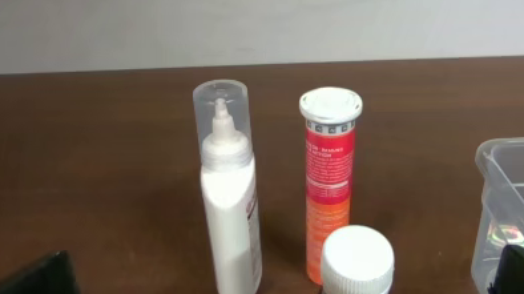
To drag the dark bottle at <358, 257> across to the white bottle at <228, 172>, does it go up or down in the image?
Up

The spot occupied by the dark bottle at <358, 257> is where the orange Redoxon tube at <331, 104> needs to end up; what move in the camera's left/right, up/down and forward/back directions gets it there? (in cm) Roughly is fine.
Right 1 cm / down 6 cm / back 6 cm

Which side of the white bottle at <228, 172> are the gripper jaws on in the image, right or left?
Right

